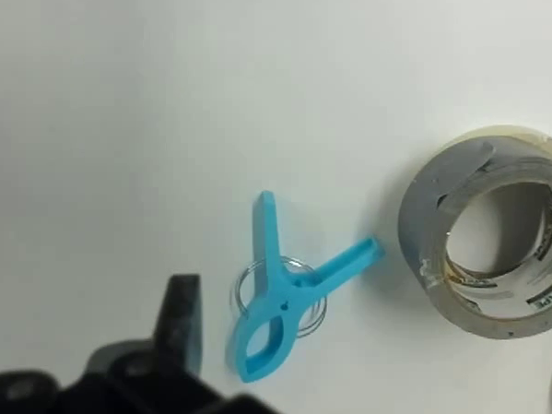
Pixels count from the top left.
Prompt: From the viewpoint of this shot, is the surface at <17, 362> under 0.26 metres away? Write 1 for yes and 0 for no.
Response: 0

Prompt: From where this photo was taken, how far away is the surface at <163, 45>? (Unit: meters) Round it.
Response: 0.39

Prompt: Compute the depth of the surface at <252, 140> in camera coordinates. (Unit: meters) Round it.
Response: 0.41

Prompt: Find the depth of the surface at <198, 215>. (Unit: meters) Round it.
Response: 0.42

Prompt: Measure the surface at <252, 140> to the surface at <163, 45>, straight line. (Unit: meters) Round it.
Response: 0.08

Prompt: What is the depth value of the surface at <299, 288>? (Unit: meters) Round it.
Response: 0.42

